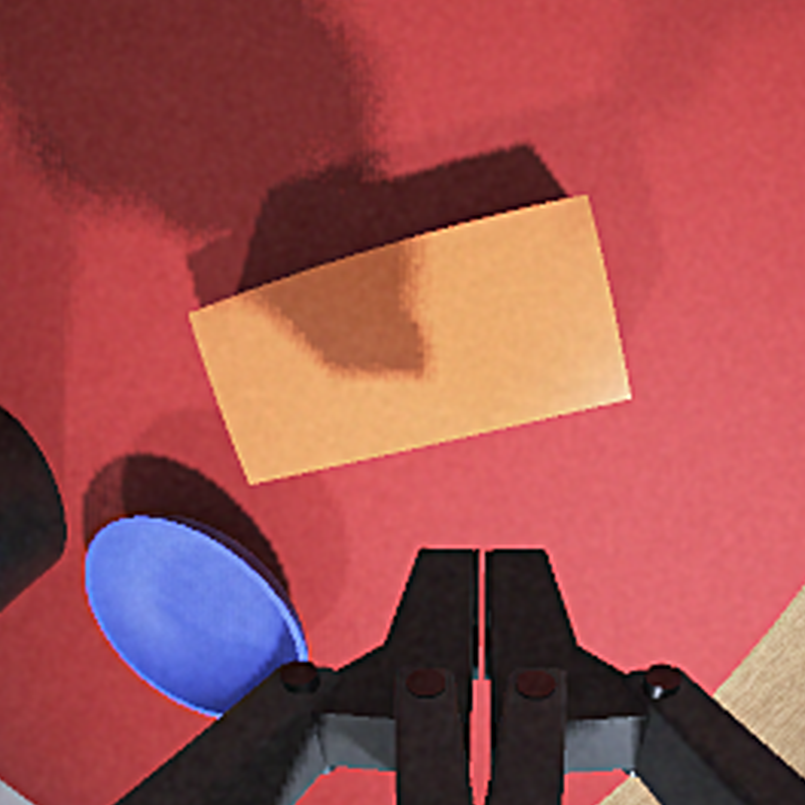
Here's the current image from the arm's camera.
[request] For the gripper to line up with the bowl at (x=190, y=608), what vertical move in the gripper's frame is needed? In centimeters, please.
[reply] 7.9 down
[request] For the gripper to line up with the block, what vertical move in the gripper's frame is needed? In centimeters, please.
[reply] 3.2 up
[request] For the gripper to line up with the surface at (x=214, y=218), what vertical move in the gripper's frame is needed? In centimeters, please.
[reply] 6.9 up
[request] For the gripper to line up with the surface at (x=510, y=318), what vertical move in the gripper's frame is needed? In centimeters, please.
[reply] 3.8 up
